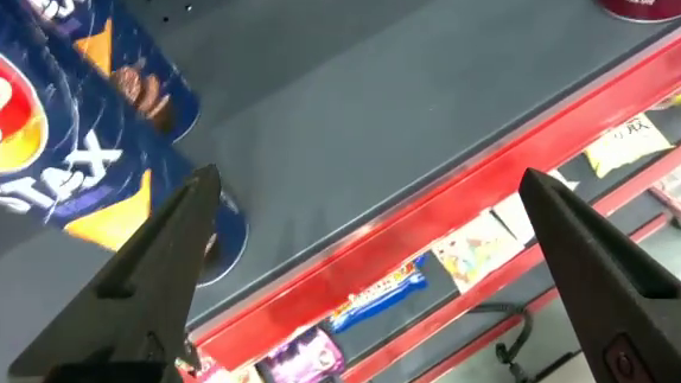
The distance from the camera to the spot at pixel <279, 302> comes out to 238 mm.
Taking depth into account, the spot at pixel <205, 122> and the spot at pixel <447, 353> are 834 mm apart.
From the viewpoint of this photo, the spot at pixel <205, 122> is 314 mm away.
Of the spot at pixel <632, 138> and the spot at pixel <159, 294>, the one nearer the lens is the spot at pixel <159, 294>.
In the depth comparison of the spot at pixel <593, 348> and the spot at pixel <447, 353>, the closer one is the spot at pixel <593, 348>.
distance from the spot at pixel <352, 378> to the spot at pixel <632, 138> is roughly 599 mm
The camera sees the spot at pixel <352, 378> at a depth of 592 mm.
The straight-line distance between the spot at pixel <279, 302> and the spot at pixel <159, 294> is 161 mm.
